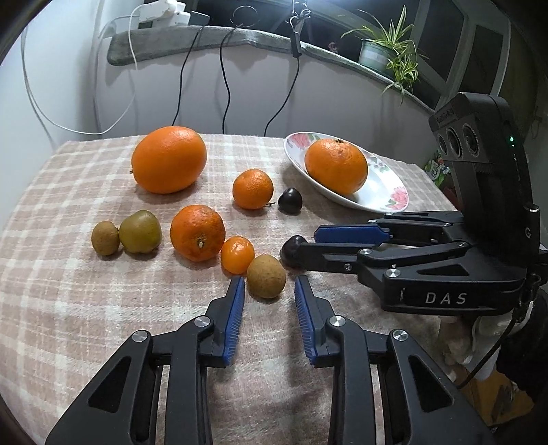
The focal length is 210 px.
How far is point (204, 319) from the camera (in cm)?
8.0
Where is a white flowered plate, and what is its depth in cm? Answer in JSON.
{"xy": [383, 193], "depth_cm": 25.6}
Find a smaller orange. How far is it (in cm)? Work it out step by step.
Location: (236, 252)
Edges: (227, 270), (246, 238)
Size in pixels = sqrt((246 - 227)**2 + (270 - 238)**2) = 37 px
Real size ~ 2.5 cm
Distance from the camera = focal length * real size / size in pixels = 210 * 2.5 / 37 = 14.2 cm
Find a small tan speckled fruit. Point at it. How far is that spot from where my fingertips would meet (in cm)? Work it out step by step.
Where the fingertips would meet: at (269, 282), depth ~ 13.1 cm
Small tan speckled fruit: at (267, 277), depth ~ 12.6 cm
Forward = object depth - fingertip depth = 12.6 - 13.1 = -0.5 cm
Right of the fingertips ~ -0.1 cm
Down from the fingertips ~ -0.4 cm
Distance = sqrt(forward**2 + right**2 + down**2) = sqrt((-0.5)**2 + (-0.1)**2 + (-0.4)**2) = 0.6 cm
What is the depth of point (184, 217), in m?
0.127
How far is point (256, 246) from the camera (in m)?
0.170
